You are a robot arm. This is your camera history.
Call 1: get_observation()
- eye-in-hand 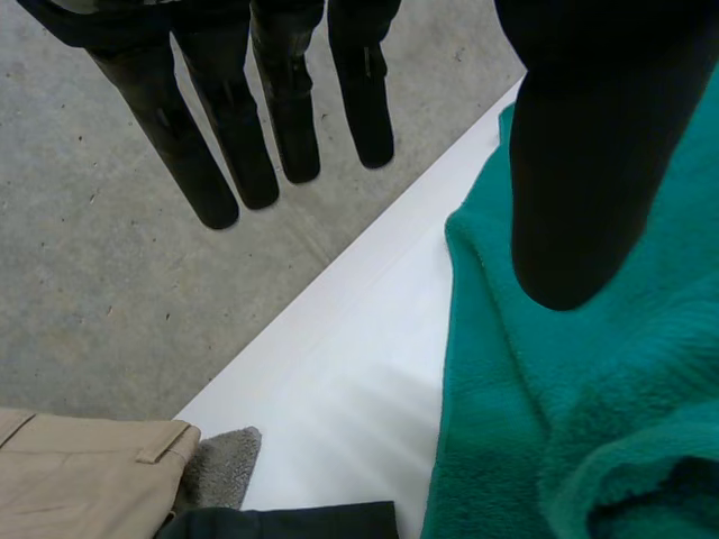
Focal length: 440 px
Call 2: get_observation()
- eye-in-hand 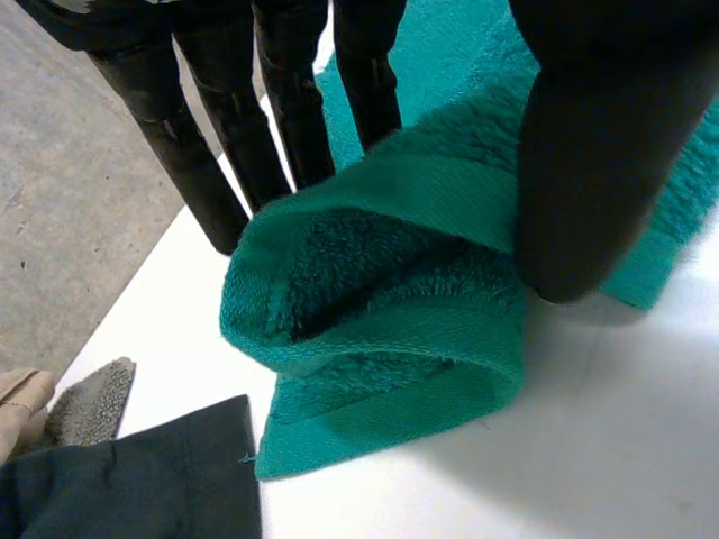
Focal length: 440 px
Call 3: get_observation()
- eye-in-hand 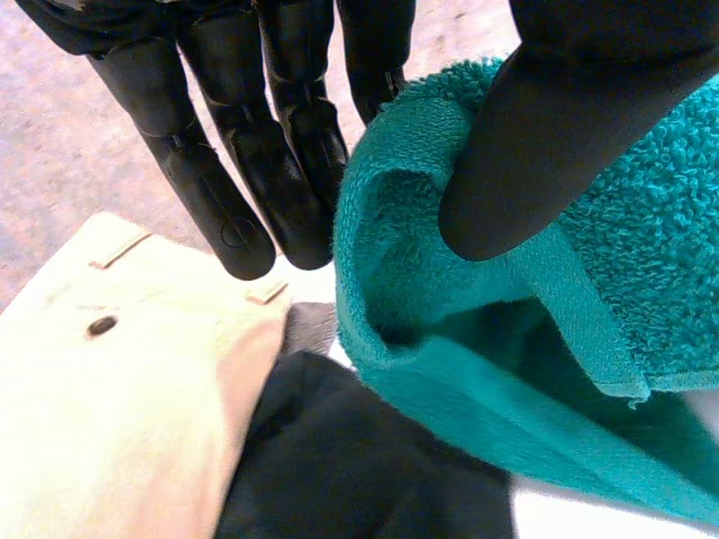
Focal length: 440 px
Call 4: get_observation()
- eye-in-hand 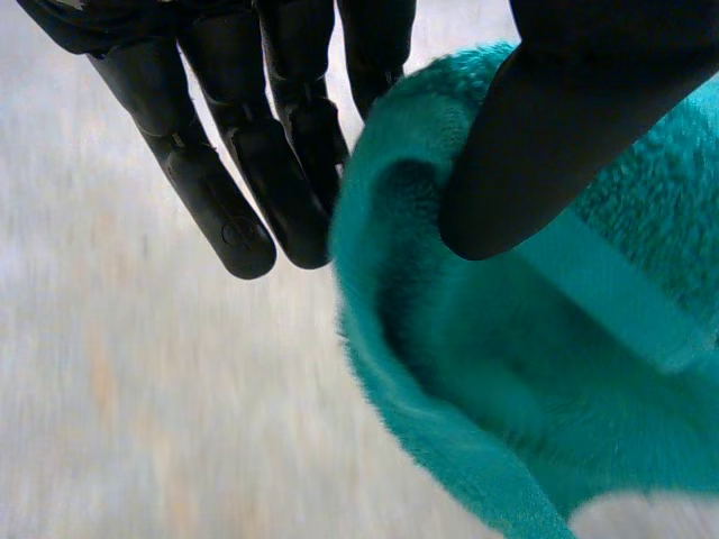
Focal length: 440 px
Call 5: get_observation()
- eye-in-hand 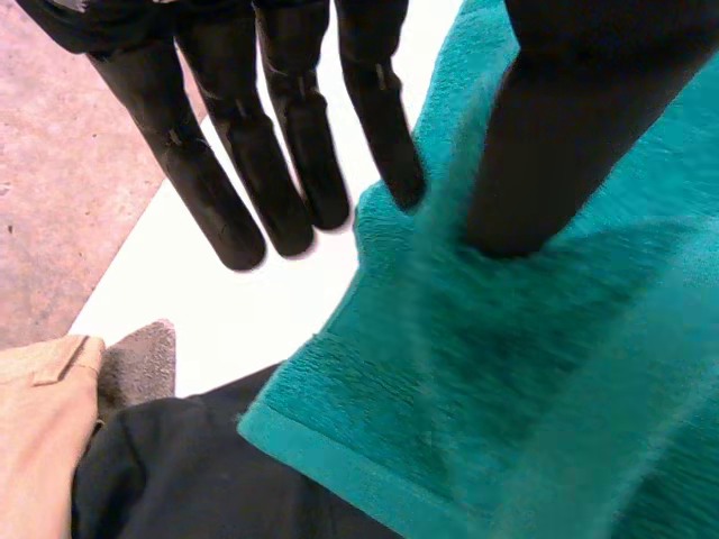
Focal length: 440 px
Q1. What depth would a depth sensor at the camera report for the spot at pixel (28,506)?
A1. 0.172 m

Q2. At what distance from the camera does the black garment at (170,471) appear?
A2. 0.196 m

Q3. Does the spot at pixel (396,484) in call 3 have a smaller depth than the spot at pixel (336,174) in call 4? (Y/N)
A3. N

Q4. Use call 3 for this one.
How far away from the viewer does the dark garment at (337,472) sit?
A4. 0.200 m

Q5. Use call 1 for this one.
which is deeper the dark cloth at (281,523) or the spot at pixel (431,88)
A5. the spot at pixel (431,88)

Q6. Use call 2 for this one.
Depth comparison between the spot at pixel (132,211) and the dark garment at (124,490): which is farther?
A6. the spot at pixel (132,211)

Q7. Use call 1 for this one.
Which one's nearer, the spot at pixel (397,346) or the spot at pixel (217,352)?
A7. the spot at pixel (397,346)

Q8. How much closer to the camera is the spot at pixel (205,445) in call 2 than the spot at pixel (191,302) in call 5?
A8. 0.149 m

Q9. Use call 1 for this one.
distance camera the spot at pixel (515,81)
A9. 0.809 m

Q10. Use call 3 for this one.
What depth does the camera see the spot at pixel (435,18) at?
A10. 0.588 m

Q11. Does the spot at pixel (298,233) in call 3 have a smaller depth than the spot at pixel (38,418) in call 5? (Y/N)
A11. Y

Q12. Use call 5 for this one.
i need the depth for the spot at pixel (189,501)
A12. 0.181 m

